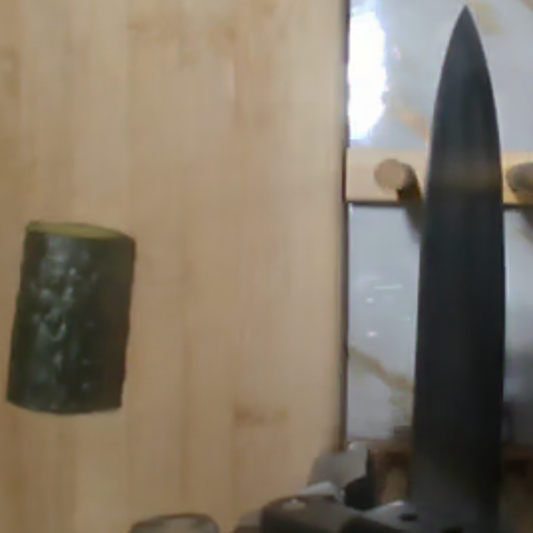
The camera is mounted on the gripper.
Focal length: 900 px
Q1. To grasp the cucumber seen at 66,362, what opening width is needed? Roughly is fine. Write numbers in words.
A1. thirty-nine millimetres

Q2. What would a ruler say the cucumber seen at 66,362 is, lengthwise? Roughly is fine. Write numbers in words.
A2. sixty-four millimetres

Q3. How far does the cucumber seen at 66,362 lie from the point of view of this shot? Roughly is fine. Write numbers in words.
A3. three hundred five millimetres

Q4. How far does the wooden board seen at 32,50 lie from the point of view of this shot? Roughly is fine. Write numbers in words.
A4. three hundred thirty-two millimetres

